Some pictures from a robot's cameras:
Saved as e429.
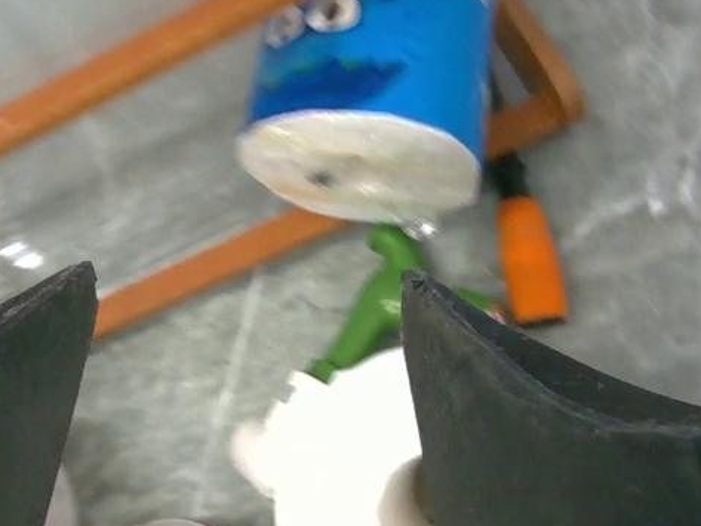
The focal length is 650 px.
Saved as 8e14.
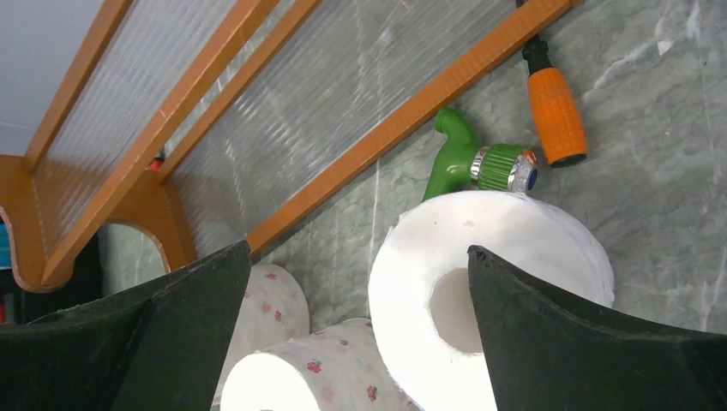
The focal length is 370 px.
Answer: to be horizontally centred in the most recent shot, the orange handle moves left.
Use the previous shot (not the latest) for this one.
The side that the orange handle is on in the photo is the right.
